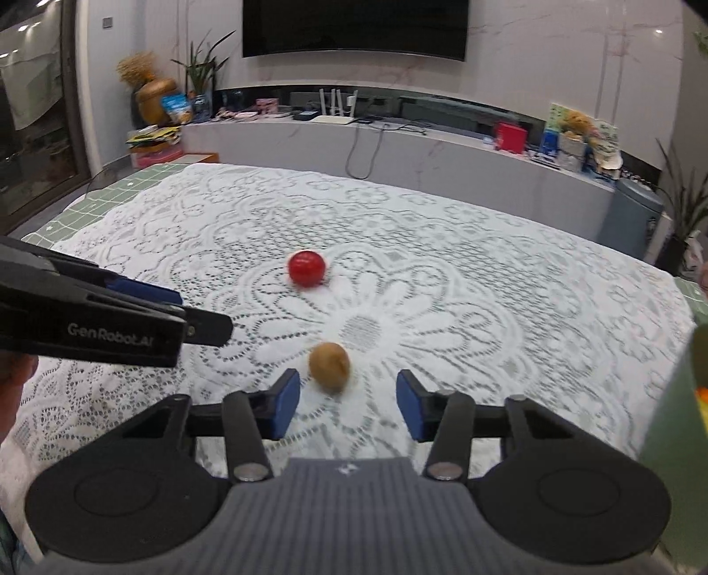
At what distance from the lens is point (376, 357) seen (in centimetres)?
22.6

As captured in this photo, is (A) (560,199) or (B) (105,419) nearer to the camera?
(B) (105,419)

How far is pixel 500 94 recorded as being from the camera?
50.22 inches

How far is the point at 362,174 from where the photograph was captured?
5.048 feet

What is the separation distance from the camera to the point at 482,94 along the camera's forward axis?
1.32 m

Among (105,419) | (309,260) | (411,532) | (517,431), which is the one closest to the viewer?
(411,532)

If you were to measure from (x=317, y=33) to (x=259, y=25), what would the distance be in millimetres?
367

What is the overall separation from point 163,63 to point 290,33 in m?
1.16

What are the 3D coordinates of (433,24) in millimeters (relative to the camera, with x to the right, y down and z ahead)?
(391, -1260, 1102)

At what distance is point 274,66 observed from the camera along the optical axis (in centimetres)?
156.2

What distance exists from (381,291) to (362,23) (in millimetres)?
1622

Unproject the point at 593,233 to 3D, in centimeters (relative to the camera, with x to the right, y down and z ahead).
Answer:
(115.7, -30.4, 123.9)

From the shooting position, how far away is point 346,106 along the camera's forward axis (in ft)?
5.06

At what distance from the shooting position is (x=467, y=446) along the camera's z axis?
6.6 centimetres

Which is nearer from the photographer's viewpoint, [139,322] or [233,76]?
[139,322]

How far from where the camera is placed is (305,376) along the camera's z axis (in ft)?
0.69

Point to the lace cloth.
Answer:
[443,283]

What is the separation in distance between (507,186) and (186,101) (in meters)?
2.02
